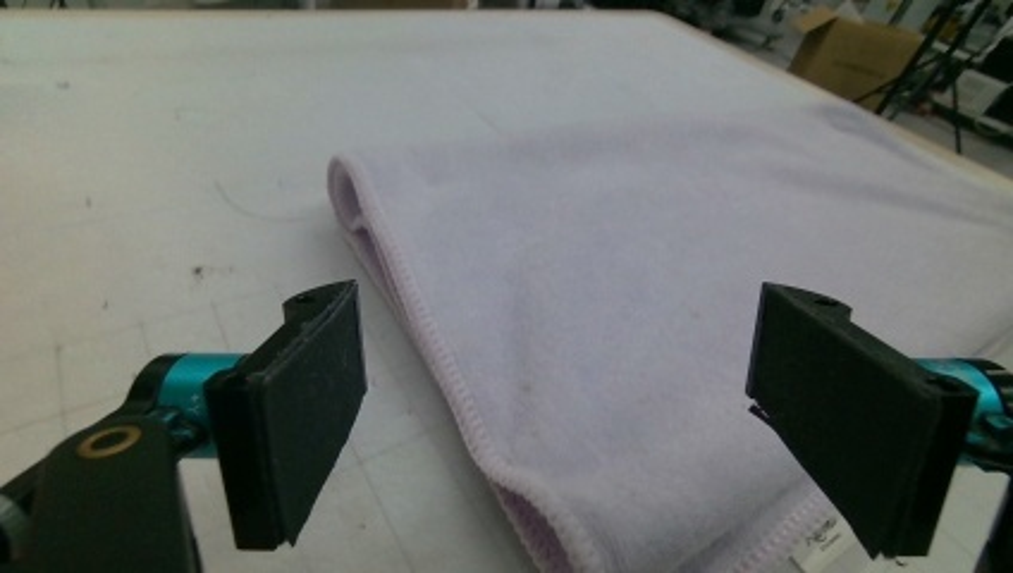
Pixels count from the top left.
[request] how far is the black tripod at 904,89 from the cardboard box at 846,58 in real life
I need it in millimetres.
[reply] Approximately 301mm.
